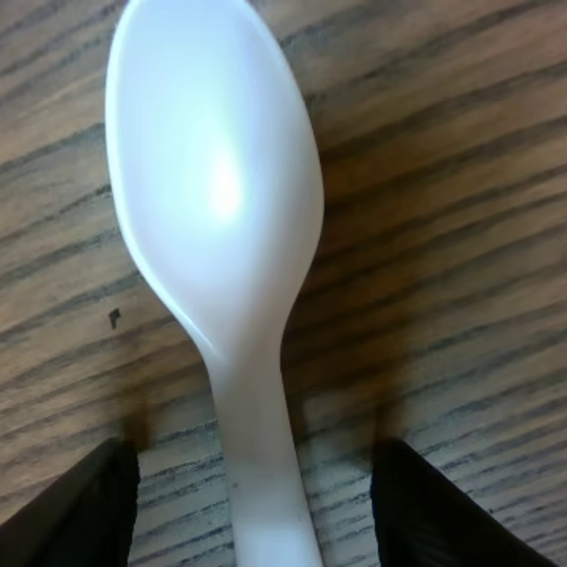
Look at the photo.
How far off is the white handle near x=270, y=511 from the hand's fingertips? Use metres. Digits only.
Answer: 0.009
